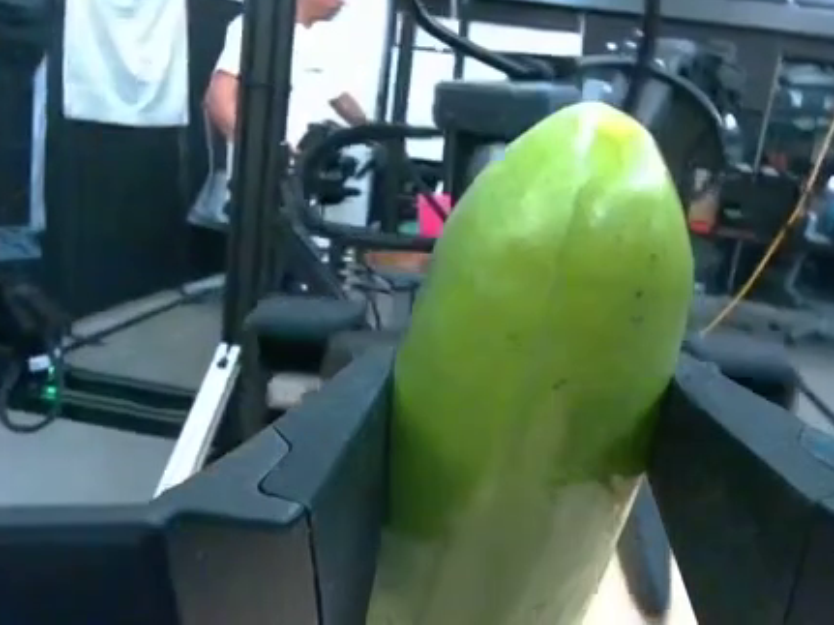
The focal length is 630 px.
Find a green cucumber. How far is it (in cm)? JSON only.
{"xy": [540, 345], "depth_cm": 8.3}
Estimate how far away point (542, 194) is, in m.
0.083
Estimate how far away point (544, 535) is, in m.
0.089
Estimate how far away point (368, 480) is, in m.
0.082
